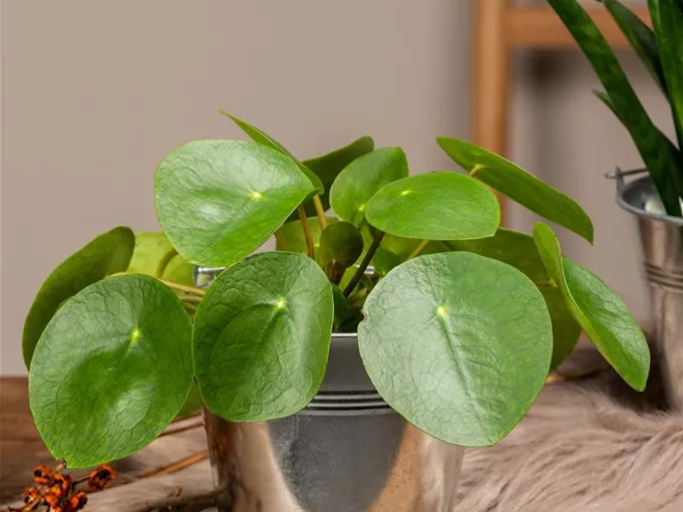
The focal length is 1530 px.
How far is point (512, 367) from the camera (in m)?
0.580
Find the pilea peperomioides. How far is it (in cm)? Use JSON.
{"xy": [317, 281], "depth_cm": 59.9}
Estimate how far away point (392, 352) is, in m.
0.583
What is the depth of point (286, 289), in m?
0.605
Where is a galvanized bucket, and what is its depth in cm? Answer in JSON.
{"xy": [331, 450], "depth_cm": 63.6}
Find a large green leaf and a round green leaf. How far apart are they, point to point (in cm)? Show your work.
Large green leaf: pixel (458, 346), depth ~ 58.2 cm
Round green leaf: pixel (111, 371), depth ~ 61.1 cm
Difference across the image ~ 13.7 cm
Depth difference = 61.1 - 58.2 = 2.9 cm
Straight-line distance = sqrt(difference across the image**2 + depth difference**2) = sqrt(13.7**2 + 2.9**2) = 14.0 cm
